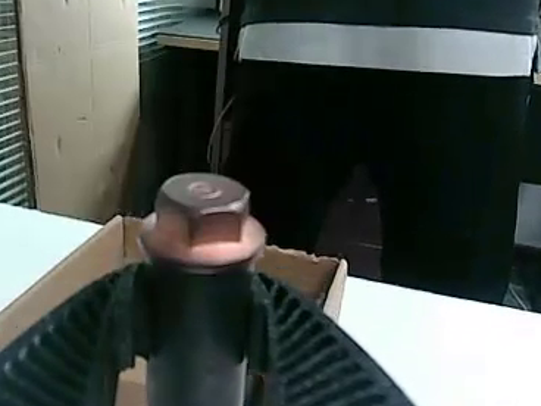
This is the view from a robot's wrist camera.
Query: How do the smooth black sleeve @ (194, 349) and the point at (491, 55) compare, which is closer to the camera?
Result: The smooth black sleeve @ (194, 349) is closer to the camera.
